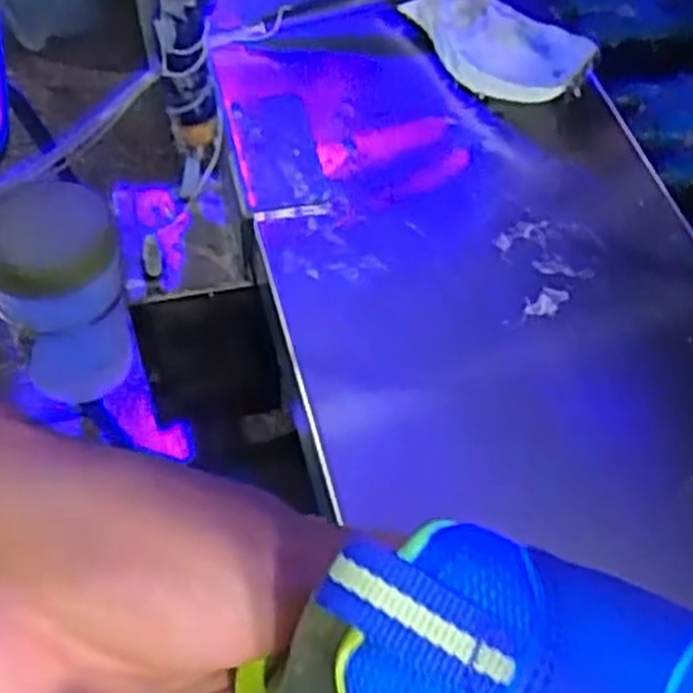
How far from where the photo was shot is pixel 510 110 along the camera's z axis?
0.521 m

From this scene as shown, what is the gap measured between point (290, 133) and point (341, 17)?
0.099 m

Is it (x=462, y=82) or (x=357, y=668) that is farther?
(x=462, y=82)

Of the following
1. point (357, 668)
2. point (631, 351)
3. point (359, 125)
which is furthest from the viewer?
point (359, 125)

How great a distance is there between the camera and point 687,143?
0.576m

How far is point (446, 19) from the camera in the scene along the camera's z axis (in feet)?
1.805

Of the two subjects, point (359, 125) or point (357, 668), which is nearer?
point (357, 668)

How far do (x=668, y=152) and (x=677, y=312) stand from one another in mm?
182

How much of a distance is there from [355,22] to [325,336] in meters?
0.207

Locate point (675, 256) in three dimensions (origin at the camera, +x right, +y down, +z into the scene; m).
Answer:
(0.174, -0.047, 0.451)

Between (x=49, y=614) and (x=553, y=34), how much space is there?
1.530 feet

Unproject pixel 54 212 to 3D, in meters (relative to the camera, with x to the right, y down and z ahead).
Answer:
(-0.165, -0.077, 0.513)

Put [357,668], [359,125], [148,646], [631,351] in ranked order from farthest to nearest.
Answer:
1. [359,125]
2. [631,351]
3. [148,646]
4. [357,668]

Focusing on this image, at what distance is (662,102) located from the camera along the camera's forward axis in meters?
0.590

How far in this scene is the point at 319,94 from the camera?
519mm

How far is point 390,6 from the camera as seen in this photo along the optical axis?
53.6 centimetres

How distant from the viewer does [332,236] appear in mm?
464

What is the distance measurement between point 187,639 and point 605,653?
0.302 ft

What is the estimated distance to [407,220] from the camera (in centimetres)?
46.9

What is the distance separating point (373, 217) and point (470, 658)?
0.359 m

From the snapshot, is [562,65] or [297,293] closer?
[297,293]

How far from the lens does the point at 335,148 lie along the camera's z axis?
1.606ft

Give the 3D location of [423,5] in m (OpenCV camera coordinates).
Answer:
(0.048, -0.213, 0.539)
